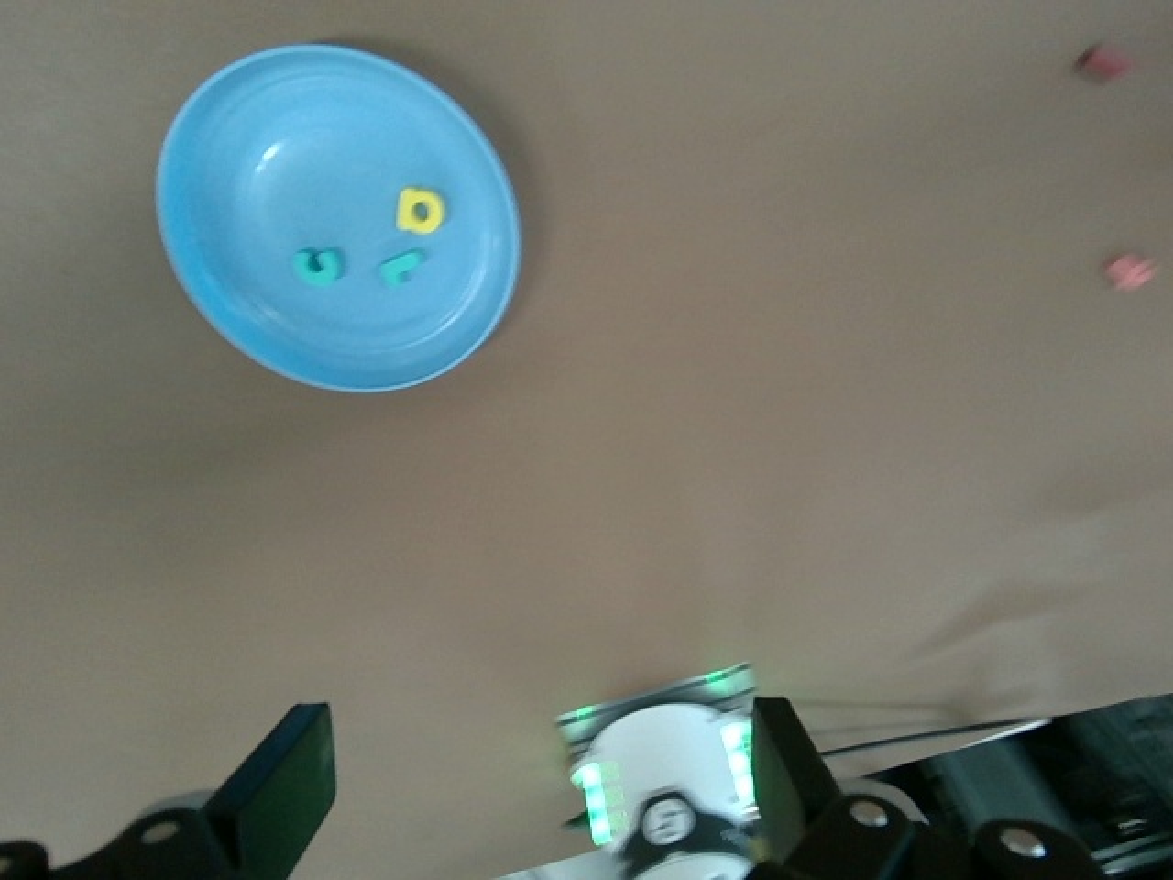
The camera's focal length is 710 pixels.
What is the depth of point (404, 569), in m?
0.57
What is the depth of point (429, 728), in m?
0.69
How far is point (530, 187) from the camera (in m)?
0.43
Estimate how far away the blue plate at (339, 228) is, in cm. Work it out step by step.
Actual span ≈ 19.4 cm
Opposite edges: (223, 332), (452, 103)
Span in the image = √((452 − 223)² + (332 − 103)²) = 324 px
Distance from the camera = focal length × actual span ÷ span in the image = 710 × 19.4 ÷ 324 = 42.5 cm
